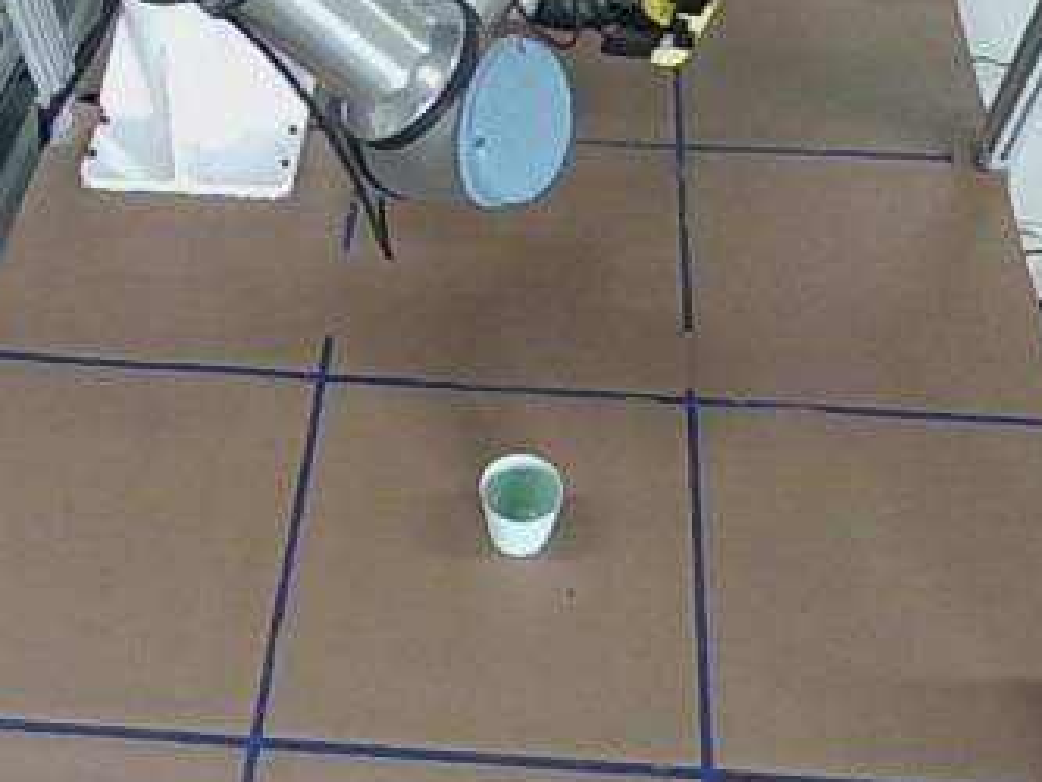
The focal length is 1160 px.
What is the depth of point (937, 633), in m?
1.083
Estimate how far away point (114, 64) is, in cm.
141.7
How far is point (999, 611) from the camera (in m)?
1.094
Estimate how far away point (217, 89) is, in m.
1.384
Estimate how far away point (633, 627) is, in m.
1.086
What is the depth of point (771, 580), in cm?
111.9
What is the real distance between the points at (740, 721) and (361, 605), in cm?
36.3
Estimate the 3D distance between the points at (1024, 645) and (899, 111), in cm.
74.8
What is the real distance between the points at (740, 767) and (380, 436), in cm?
48.0
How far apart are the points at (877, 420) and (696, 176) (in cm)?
40.4
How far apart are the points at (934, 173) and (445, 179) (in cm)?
85.8
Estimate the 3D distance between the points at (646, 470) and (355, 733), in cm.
39.5
